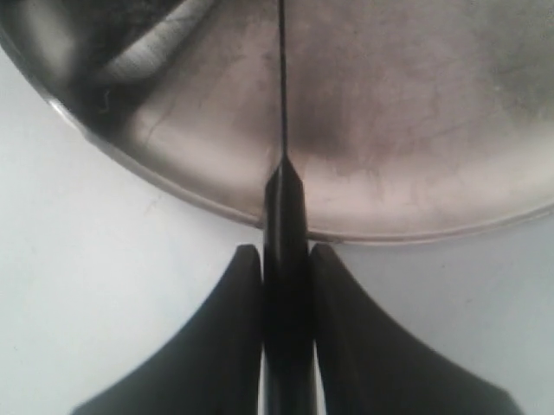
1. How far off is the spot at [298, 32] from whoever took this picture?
About 154 millimetres.
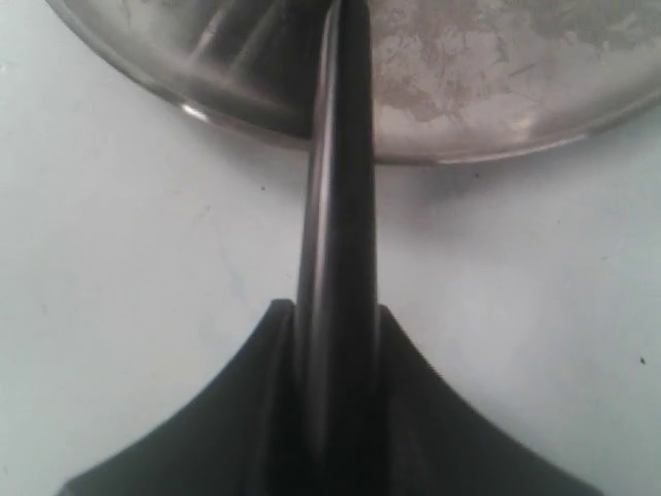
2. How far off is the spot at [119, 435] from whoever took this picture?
About 138 millimetres.
